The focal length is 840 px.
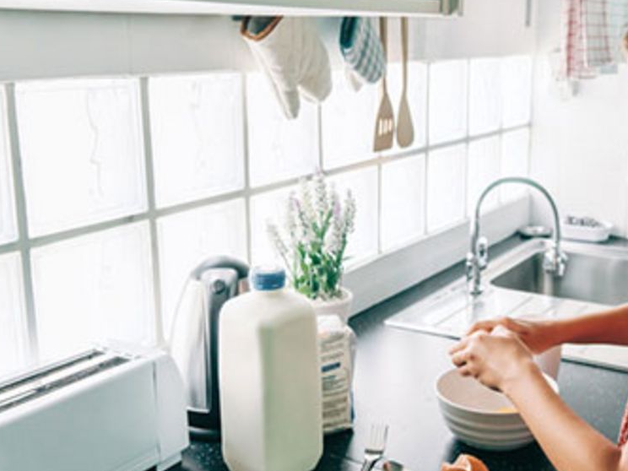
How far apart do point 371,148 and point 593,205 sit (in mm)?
1036

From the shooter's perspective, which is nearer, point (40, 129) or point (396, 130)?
point (40, 129)

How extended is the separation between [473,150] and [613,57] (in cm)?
48

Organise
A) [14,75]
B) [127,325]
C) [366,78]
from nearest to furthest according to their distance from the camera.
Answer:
1. [14,75]
2. [127,325]
3. [366,78]

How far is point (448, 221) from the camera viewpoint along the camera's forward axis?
233 cm

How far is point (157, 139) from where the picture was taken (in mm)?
1392

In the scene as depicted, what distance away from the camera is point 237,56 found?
1475 millimetres

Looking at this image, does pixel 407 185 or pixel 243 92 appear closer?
pixel 243 92

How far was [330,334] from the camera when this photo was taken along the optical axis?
123 centimetres

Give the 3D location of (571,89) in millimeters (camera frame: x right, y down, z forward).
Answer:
(807, -458, 2555)

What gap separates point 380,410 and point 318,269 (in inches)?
11.7

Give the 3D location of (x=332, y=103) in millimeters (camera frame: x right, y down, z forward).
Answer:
(42, -285, 1809)

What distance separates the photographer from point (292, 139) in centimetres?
170

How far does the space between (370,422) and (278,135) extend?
618mm

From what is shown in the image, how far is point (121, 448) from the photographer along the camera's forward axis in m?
1.12

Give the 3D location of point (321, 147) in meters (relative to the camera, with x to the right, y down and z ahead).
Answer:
(0.02, -0.18, 1.74)

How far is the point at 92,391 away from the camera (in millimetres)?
1070

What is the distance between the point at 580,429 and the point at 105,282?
0.82 metres

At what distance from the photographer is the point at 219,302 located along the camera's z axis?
1.22 meters

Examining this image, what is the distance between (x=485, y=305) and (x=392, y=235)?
29 centimetres

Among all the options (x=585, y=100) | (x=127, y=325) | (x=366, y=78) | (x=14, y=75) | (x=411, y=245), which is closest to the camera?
(x=14, y=75)

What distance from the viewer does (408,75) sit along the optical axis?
2.04 meters

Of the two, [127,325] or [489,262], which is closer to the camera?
[127,325]
